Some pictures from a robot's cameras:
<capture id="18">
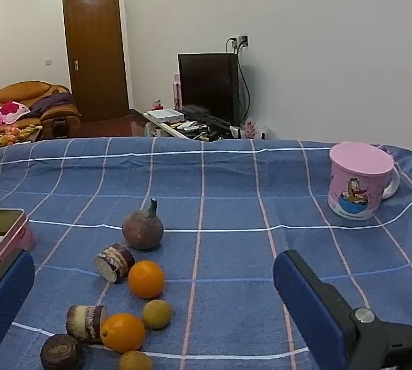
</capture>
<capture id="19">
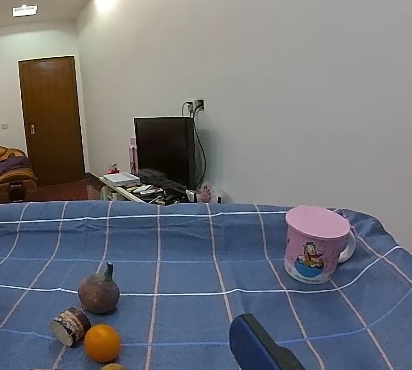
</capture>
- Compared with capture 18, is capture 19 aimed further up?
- yes
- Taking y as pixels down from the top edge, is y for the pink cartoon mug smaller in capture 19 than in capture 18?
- no
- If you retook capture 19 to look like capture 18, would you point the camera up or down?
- down
